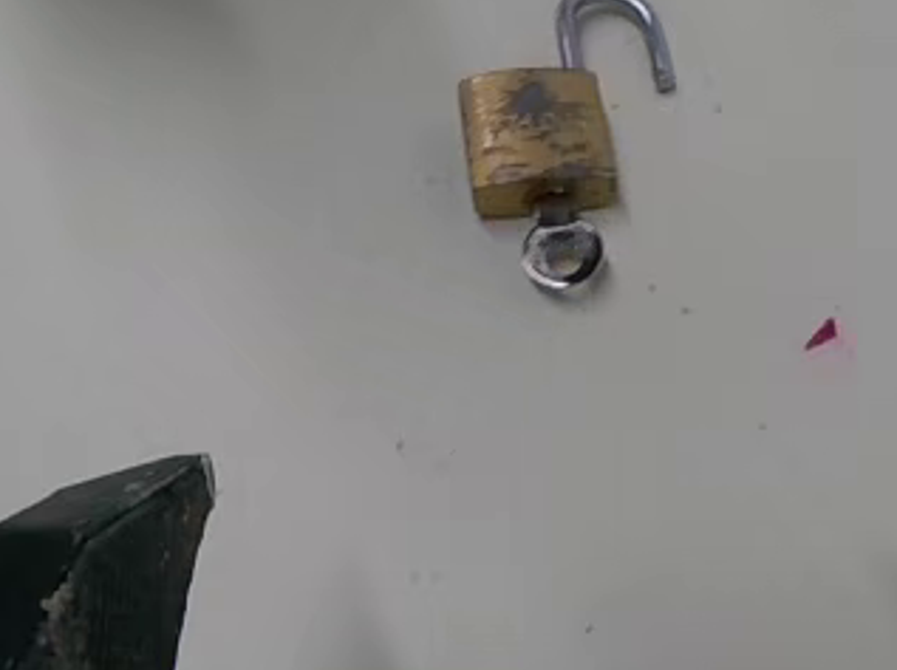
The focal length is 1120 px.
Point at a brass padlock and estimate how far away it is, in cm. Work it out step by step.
Location: (536, 122)
Endpoints: (459, 86), (616, 151)
Size in pixels = sqrt((616 - 459)^2 + (151 - 86)^2) = 170 px
True size ≈ 2.9 cm
Distance = focal length * true size / size in pixels = 1120 * 2.9 / 170 = 19.1 cm
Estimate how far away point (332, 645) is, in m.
0.147
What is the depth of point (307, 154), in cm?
19.3
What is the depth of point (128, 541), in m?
0.082
